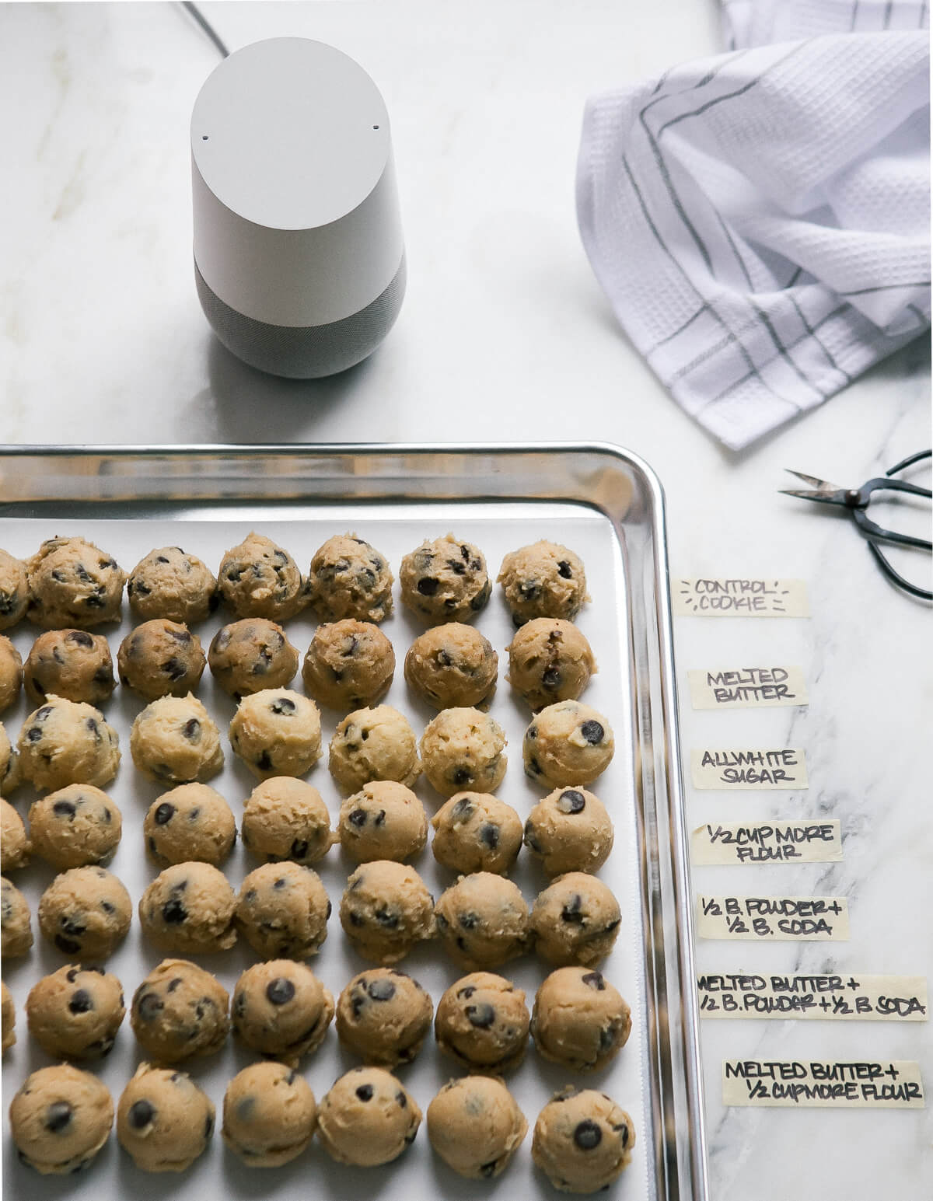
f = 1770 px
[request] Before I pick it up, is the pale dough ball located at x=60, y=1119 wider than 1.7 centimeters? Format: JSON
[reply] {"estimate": true}
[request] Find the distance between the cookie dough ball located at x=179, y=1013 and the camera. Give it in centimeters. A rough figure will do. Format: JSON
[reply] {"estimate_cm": 67}
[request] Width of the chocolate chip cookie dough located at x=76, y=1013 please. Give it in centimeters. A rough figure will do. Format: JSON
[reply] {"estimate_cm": 4}
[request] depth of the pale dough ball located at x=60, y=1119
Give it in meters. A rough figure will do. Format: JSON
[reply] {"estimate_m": 0.65}
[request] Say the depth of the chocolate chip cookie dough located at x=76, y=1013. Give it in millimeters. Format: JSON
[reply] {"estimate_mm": 667}
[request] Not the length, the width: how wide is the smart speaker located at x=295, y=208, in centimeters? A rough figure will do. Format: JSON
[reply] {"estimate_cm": 9}
